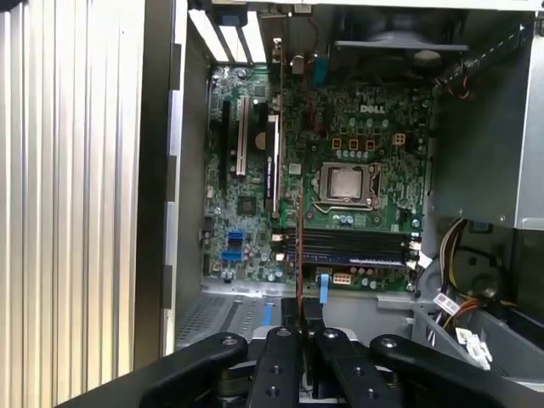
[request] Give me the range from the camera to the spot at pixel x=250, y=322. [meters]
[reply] About 0.319 meters from the camera.
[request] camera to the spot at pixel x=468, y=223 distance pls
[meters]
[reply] The depth is 0.377 meters.
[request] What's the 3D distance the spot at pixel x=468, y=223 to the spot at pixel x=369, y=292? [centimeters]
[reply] approx 13.7 centimeters
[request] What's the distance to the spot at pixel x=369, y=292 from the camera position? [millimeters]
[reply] Somewhere near 392 millimeters.
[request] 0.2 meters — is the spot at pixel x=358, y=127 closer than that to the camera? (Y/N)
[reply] N
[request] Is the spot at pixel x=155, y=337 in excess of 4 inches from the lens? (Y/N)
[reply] Y
